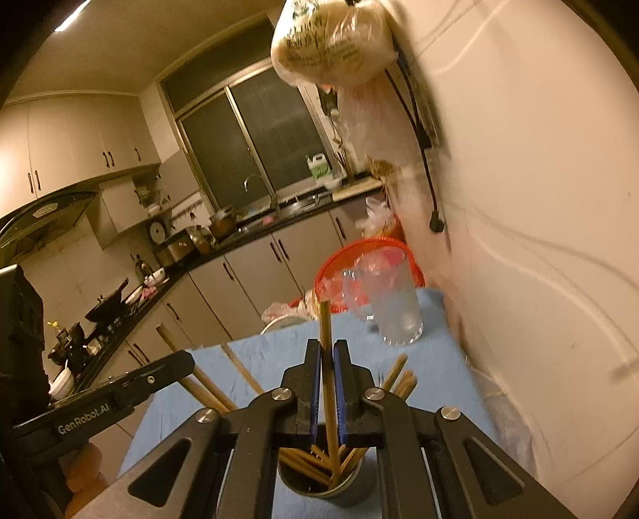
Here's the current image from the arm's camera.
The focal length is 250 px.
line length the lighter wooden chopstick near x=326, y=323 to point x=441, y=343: 31 centimeters
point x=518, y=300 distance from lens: 28 centimeters
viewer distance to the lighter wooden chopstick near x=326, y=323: 12 centimeters
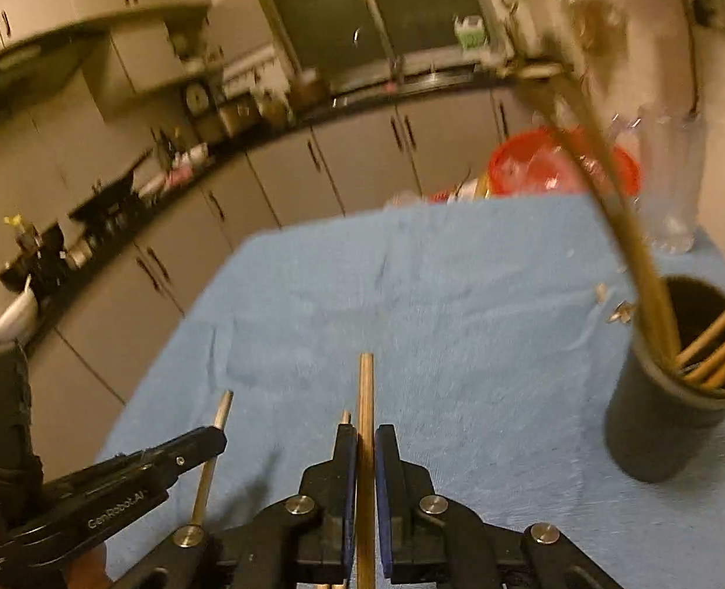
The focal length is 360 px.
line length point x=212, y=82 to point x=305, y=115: 81 centimeters
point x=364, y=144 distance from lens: 138 centimeters
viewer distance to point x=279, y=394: 30 centimeters
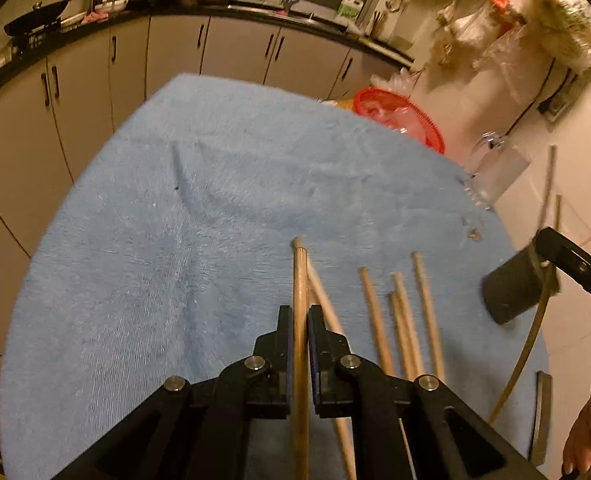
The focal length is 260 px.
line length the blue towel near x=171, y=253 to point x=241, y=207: 7 centimeters
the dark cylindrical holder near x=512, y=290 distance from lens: 22 centimeters
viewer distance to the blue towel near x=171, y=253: 17 centimeters
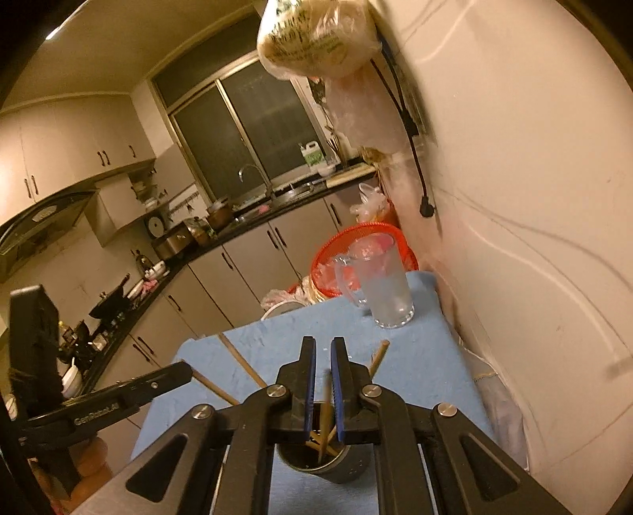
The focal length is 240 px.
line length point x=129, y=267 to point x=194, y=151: 113 centimeters
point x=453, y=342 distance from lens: 33 centimeters
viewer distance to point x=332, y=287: 69 centimeters
